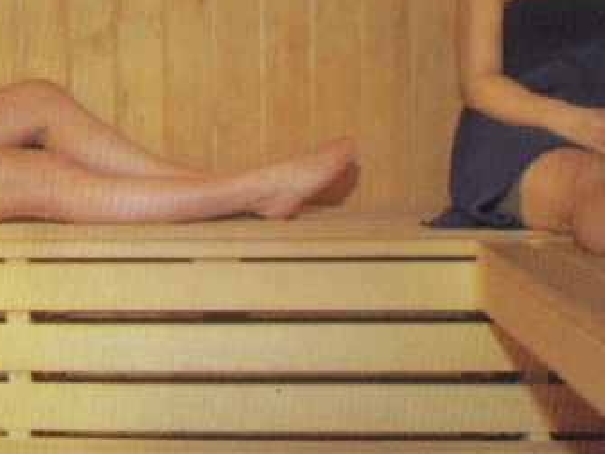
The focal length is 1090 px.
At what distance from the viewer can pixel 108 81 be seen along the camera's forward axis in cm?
256

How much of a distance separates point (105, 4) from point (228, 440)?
3.74 feet

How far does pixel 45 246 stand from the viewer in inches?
74.8

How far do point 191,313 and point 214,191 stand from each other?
250 millimetres

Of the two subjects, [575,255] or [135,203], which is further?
[135,203]

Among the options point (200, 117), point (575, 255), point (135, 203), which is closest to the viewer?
point (575, 255)

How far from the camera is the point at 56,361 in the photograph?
74.6 inches

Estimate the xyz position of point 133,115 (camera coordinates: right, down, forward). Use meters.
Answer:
(-0.40, -0.27, 2.58)

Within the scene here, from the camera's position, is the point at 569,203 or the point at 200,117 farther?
the point at 200,117

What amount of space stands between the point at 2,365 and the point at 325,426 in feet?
1.88

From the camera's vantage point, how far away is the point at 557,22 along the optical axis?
228 cm

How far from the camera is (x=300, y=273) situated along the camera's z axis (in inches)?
76.0

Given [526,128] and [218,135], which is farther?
[218,135]

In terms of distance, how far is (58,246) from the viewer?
1.90 m

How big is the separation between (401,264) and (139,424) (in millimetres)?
532

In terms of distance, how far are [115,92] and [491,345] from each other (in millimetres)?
1103

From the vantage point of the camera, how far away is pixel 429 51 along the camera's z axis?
8.63 ft

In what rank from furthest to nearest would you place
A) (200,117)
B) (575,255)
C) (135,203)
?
(200,117)
(135,203)
(575,255)

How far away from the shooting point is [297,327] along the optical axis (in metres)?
1.94

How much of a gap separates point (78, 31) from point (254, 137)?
49 centimetres

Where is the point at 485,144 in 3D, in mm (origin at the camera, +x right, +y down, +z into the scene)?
(340, -159, 2146)

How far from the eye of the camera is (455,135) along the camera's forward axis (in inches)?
97.8

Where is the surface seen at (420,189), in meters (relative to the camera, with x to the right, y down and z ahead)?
(0.27, -0.09, 2.66)
